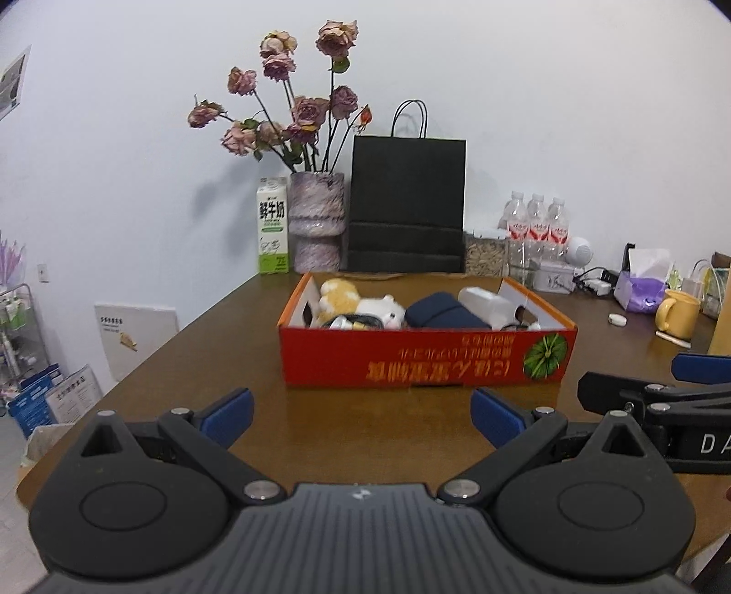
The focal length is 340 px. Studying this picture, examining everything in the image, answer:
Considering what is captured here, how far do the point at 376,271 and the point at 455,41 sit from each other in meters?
0.655

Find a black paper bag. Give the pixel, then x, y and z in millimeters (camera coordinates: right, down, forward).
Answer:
(407, 205), at (98, -221, 732)

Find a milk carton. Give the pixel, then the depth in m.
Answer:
[273,233], 0.791 m

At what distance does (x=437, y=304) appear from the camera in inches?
17.07

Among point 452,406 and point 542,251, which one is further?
point 542,251

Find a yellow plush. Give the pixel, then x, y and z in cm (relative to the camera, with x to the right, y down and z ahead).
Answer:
(338,292), at (-3.3, -1.8, 47.1)

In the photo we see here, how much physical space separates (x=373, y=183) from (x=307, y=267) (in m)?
0.247

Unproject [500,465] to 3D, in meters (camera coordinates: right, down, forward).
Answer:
(0.031, 0.036, 0.067)

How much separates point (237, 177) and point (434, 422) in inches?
32.39

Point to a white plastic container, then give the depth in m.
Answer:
[489, 304], 0.437 m

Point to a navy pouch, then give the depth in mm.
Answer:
(441, 310), 417 mm

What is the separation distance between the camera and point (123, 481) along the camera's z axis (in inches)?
1.96

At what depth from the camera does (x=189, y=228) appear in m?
0.906

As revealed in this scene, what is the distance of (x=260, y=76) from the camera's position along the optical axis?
0.745 metres

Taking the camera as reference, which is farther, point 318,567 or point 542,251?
point 542,251

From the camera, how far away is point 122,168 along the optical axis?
85.4cm

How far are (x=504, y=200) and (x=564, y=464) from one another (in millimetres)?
870

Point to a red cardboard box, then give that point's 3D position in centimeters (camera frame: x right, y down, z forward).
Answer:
[425, 359], at (6.3, 5.4, 33.9)

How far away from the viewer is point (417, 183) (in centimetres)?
71.5

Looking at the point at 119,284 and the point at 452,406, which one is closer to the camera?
the point at 452,406

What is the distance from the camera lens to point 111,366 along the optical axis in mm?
1106

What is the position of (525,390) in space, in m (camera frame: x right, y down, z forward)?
(0.184, 0.096, 0.347)

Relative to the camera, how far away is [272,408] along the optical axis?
12.63 inches
